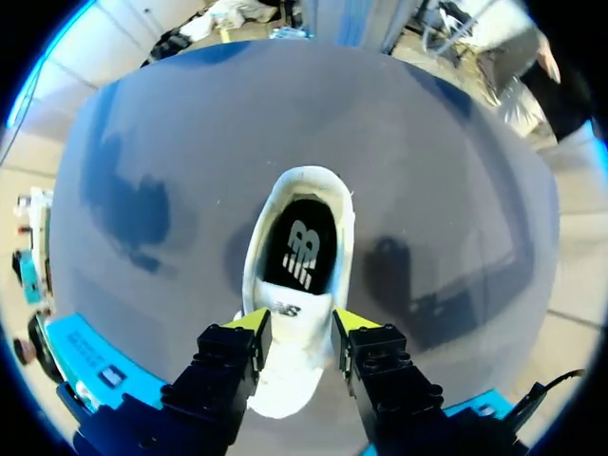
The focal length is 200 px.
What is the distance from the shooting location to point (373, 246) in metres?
0.220

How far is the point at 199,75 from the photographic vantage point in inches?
8.92

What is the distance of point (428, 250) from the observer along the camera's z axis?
21.9cm

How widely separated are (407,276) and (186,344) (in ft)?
1.038

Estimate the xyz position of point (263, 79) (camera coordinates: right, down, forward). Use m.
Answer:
(-0.056, -0.221, 0.224)

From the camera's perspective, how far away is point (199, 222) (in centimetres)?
22.4

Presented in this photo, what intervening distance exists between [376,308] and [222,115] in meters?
0.320

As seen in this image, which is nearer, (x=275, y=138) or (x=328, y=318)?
(x=328, y=318)

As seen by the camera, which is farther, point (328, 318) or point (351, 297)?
point (351, 297)

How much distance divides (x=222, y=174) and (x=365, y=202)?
0.173 meters

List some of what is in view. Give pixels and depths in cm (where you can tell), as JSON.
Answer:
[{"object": "shoe", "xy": [328, 214]}, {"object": "black insole", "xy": [302, 251], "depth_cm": 18.0}, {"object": "white tongue", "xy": [295, 318], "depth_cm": 12.7}]

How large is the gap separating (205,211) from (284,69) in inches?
9.17

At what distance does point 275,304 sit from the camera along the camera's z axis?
131 millimetres

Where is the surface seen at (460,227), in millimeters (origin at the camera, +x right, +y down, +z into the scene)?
(221, -7, 218)

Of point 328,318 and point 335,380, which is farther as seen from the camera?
point 335,380

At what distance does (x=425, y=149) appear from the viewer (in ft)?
0.720

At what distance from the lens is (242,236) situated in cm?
22.3

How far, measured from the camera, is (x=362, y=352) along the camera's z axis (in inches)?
2.82
